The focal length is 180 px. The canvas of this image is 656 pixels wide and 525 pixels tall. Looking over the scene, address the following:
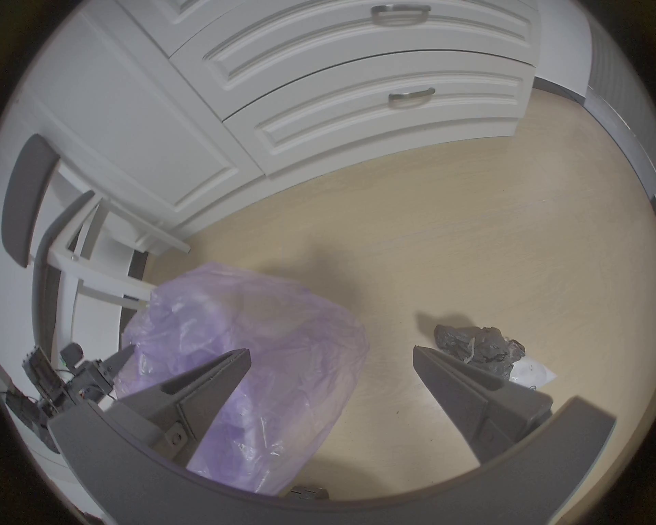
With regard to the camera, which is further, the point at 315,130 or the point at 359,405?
the point at 315,130

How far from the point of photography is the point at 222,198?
493 mm

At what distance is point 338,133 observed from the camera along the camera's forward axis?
0.356 meters

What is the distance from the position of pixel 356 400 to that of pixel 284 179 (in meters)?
0.558

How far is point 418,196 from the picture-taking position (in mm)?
367

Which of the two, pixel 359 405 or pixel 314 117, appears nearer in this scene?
pixel 359 405

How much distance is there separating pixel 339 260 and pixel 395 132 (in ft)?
1.157

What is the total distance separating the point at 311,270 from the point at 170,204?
0.523 m

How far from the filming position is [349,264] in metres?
0.366

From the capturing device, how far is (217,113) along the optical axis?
258 millimetres

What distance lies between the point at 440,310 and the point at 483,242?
170mm

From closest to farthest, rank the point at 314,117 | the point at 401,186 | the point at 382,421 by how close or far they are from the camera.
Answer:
the point at 382,421
the point at 314,117
the point at 401,186

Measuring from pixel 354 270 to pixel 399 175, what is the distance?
26.9cm

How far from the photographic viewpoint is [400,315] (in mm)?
299

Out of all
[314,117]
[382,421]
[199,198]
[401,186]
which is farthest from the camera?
[199,198]

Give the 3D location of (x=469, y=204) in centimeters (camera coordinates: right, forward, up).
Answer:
(31.4, 31.9, 12.8)

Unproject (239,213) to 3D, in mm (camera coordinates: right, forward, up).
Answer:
(-301, 553, 167)

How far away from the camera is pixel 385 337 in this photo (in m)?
0.294

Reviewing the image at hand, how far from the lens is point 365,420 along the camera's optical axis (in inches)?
9.79

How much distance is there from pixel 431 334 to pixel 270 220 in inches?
18.79

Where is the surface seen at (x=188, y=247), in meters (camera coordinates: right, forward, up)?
(-0.549, 0.583, 0.060)

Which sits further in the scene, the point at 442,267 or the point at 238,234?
the point at 238,234

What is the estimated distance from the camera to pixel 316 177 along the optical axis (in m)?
0.488
